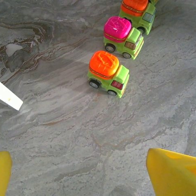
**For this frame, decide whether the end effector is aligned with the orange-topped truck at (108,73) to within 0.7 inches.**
no

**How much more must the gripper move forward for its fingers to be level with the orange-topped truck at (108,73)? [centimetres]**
9.0 centimetres

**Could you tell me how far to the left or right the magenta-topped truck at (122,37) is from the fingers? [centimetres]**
5.1 centimetres to the right

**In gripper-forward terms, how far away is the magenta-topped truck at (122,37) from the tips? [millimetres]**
125 millimetres

